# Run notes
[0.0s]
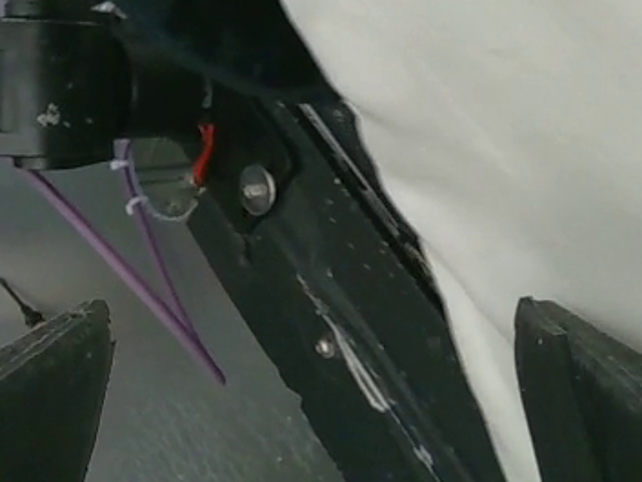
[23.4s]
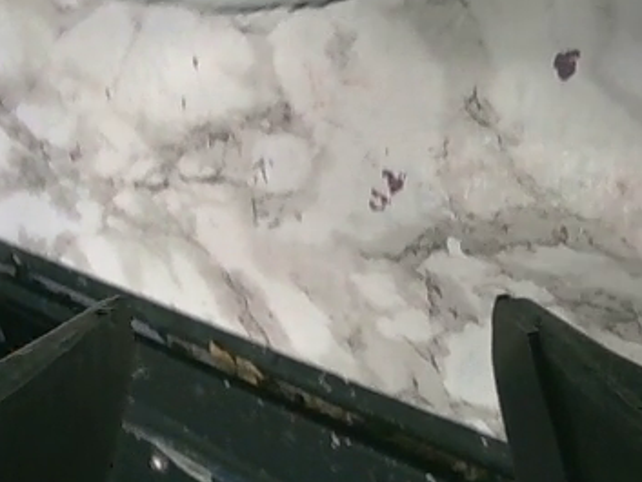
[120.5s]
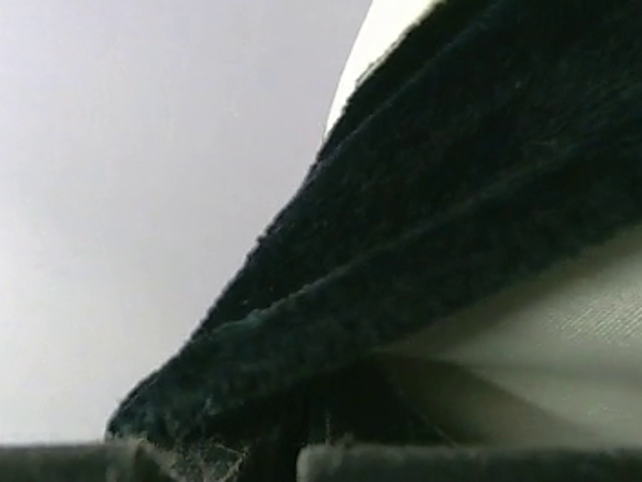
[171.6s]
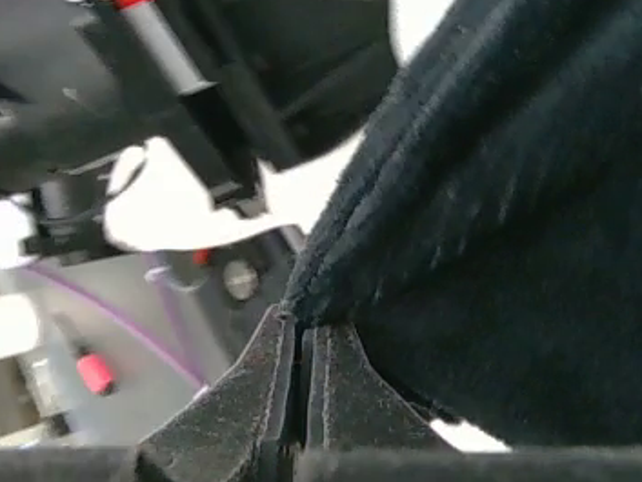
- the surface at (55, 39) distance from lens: 183 millimetres.
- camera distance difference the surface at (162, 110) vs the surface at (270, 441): 105 millimetres.
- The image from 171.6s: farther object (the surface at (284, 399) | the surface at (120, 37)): The surface at (120, 37).
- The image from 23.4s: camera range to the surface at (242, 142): 315 millimetres.
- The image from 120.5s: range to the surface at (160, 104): 676 millimetres.
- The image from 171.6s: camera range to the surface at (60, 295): 846 millimetres.
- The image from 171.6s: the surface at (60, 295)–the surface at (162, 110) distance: 720 millimetres.
